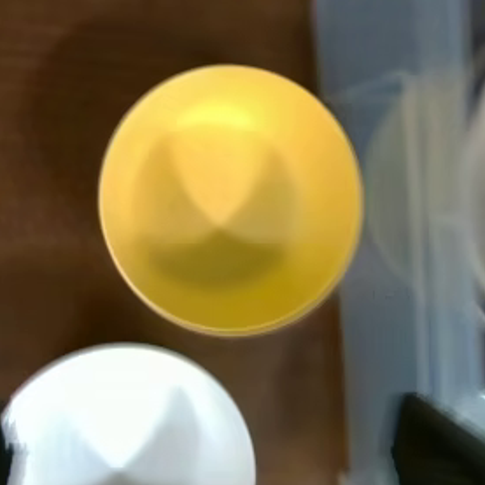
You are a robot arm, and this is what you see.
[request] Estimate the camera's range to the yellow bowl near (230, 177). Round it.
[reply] 12 inches.
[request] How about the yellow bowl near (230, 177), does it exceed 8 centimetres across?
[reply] Yes.
